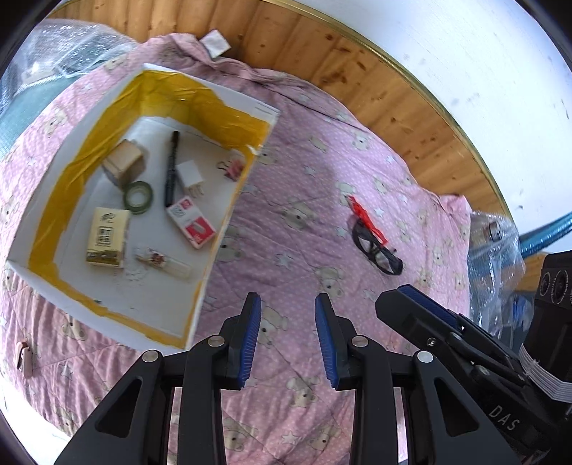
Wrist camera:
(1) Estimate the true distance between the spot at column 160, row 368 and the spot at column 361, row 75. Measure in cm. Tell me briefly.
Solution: About 54.0cm, straight-line.
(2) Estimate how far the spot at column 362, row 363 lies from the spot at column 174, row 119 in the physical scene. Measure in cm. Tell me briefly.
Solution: 39.3cm
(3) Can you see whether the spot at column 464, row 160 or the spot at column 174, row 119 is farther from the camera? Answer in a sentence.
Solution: The spot at column 464, row 160 is the more distant one.
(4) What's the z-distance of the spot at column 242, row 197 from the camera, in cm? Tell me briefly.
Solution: Estimated at 33.8cm.
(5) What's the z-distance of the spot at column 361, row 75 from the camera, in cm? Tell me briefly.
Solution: Depth: 37.0cm.
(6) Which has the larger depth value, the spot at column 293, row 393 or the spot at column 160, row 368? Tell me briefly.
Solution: The spot at column 293, row 393, I'd say.
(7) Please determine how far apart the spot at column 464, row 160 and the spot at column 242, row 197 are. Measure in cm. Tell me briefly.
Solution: About 59.3cm apart.
